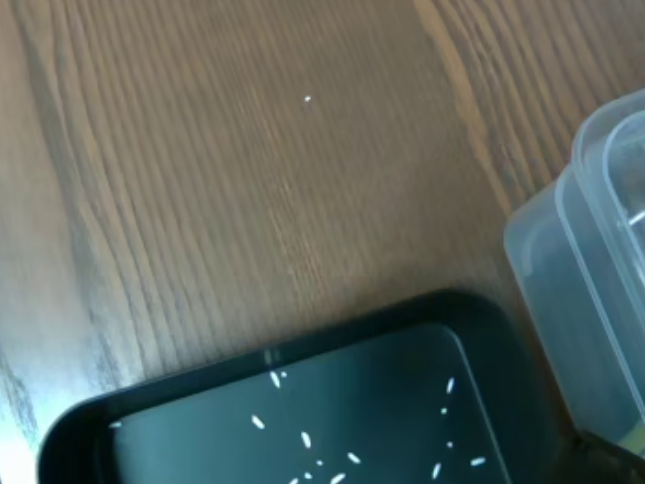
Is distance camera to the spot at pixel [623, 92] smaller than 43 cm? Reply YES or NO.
YES
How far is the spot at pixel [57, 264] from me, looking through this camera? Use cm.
roughly 26.4 cm
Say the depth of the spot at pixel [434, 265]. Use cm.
roughly 27.9 cm
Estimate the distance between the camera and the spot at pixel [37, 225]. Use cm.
roughly 26.7 cm
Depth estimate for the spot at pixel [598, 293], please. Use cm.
roughly 20.1 cm
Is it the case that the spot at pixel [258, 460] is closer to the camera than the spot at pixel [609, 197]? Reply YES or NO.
NO
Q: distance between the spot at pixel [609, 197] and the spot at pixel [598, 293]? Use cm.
roughly 3.3 cm
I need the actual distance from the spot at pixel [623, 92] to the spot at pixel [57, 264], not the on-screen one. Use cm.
roughly 28.2 cm
